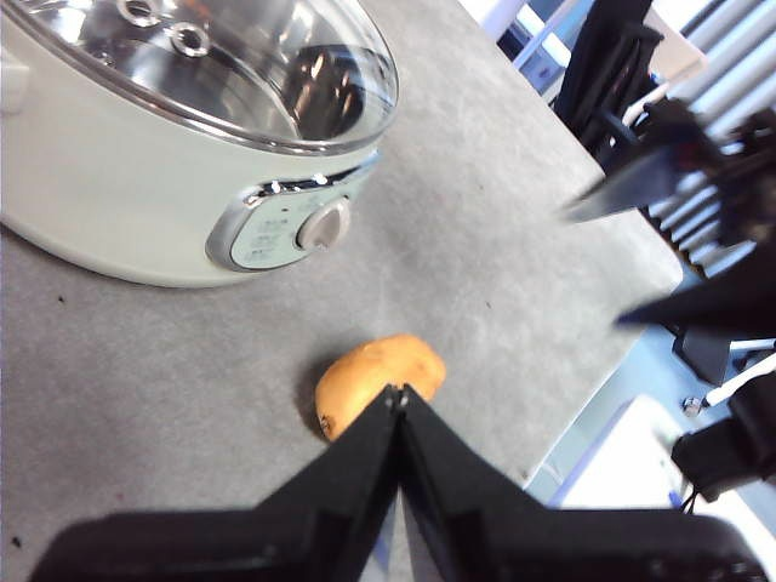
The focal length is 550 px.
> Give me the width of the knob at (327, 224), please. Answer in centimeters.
3.7 cm
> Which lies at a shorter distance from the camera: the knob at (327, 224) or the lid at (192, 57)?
The knob
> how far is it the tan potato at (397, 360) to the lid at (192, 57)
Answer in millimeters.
256 mm
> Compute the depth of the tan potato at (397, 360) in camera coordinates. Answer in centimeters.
35.7 cm
